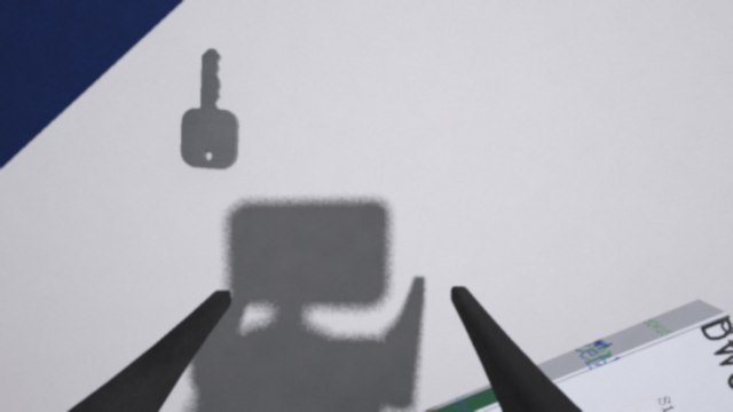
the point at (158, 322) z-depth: 20.0 cm
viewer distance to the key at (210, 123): 18.6 cm
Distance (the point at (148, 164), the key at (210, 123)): 3.7 cm
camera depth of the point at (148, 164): 19.5 cm
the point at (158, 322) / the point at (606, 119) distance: 21.1 cm
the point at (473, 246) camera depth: 17.7 cm
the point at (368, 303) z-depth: 18.5 cm
